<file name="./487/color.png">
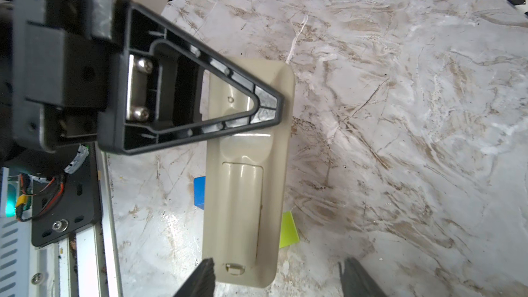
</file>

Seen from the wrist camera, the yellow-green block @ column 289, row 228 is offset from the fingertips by 13 mm to the right.
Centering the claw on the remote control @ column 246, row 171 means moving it 17 mm to the left and 18 mm up.
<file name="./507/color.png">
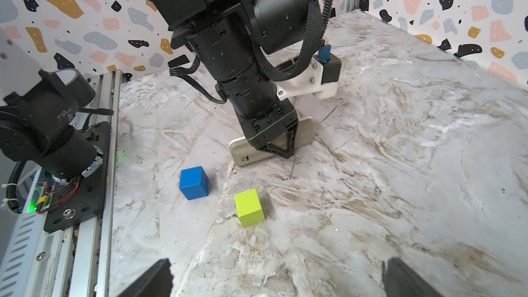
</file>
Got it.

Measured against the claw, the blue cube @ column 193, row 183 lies left.
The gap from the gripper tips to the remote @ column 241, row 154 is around 246 mm.
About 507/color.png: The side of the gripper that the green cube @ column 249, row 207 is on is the left.
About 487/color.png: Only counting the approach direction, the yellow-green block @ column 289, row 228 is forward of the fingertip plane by 104 mm.
